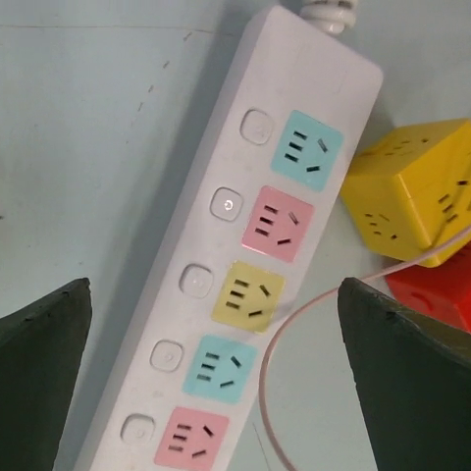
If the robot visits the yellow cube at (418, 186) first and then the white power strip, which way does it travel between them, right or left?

left

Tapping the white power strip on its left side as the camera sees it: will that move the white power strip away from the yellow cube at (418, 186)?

no

